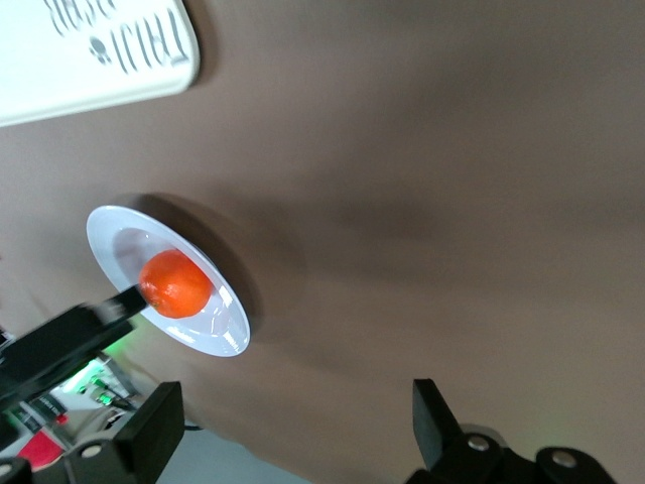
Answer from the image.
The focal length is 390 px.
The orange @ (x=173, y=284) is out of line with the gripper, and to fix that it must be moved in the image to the right.
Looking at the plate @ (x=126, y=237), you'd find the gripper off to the right in this shot.
